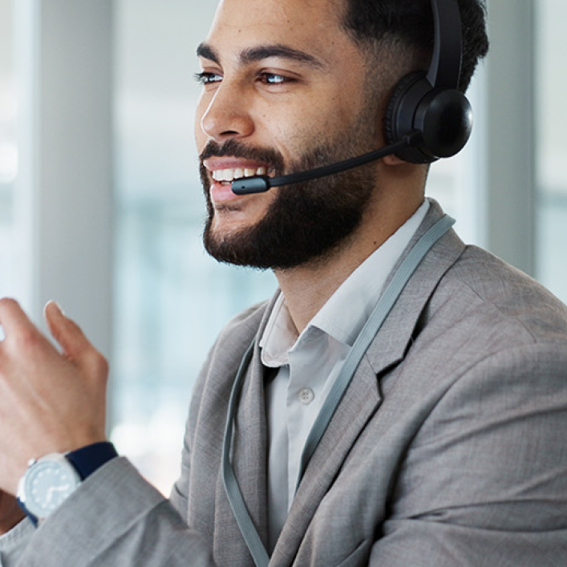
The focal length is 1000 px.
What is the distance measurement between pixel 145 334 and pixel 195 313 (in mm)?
118

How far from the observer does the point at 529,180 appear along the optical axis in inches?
63.0

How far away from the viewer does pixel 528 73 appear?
4.85 ft

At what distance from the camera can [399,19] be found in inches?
39.9

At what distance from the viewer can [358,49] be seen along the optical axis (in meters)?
1.01

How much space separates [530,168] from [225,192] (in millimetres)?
724

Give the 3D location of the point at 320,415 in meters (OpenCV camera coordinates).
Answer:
(0.03, 0.12, 0.91)

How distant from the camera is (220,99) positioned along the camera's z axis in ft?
3.30

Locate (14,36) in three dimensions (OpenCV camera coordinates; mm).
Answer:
(-513, -470, 1891)

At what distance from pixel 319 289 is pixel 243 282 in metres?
0.99

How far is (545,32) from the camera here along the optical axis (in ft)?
7.38

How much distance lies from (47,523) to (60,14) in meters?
1.34

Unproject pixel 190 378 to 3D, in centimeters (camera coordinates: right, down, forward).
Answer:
(-19, 19, 204)

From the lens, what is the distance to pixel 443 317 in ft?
2.86

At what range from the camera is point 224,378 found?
111 cm

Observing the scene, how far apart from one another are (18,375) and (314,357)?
17.2 inches

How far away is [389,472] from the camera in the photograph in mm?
790

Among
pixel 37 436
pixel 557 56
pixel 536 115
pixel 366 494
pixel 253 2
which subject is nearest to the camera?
pixel 37 436

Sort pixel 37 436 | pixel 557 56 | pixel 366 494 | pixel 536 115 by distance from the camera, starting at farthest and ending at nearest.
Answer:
pixel 557 56, pixel 536 115, pixel 366 494, pixel 37 436

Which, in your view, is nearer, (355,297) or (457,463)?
(457,463)

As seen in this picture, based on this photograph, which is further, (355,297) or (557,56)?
(557,56)

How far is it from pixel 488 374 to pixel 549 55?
1.71 m

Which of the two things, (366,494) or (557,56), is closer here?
(366,494)
